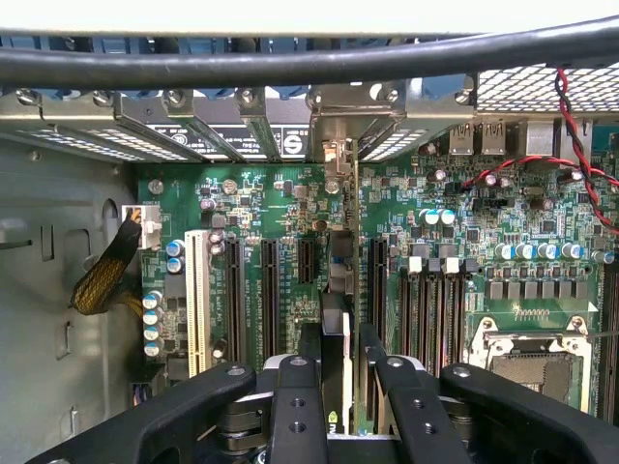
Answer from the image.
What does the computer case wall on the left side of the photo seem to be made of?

Metal

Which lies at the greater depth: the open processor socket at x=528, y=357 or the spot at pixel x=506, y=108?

the open processor socket at x=528, y=357

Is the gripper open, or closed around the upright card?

Closed around the card

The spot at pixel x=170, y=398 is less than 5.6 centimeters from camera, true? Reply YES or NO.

NO

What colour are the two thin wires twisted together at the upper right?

Red and black

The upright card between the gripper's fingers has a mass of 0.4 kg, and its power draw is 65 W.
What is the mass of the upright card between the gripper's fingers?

The upright card has a mass of 0.4 kg.

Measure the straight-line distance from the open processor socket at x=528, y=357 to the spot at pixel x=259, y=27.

24.1 centimeters

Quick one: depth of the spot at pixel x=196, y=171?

21.8 centimeters

